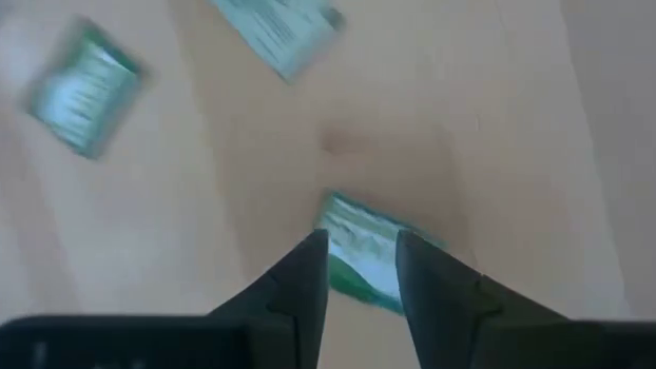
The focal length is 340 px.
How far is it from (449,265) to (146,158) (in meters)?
0.137

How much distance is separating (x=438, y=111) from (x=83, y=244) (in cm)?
17.4

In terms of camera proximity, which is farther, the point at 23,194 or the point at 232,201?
the point at 23,194

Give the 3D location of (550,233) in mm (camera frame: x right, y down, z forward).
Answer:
(81, 18, 123)

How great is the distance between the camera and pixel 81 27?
0.500 feet

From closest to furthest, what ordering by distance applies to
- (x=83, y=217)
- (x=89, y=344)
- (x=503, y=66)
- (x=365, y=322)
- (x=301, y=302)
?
(x=89, y=344) < (x=301, y=302) < (x=503, y=66) < (x=365, y=322) < (x=83, y=217)

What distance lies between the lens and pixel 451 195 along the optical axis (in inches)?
5.07

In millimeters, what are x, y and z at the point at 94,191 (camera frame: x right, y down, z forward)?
(-110, 3, 161)

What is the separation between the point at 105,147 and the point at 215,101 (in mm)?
59

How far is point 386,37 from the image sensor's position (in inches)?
5.00

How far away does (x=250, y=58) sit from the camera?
13.8cm

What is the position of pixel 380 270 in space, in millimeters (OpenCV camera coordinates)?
(20, 33, 133)

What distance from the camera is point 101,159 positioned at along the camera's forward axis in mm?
158

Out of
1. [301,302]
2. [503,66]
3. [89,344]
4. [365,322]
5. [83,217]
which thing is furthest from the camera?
[83,217]

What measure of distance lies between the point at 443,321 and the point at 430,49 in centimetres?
9.5

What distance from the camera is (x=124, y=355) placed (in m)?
0.037

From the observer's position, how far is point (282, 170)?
0.141 metres

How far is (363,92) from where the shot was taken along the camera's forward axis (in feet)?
0.430

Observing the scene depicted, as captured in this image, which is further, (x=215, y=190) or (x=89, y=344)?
(x=215, y=190)

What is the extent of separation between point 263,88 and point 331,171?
44 millimetres

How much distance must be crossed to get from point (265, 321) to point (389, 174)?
0.317 ft

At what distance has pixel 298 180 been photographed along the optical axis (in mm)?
140

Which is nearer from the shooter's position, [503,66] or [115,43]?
[503,66]
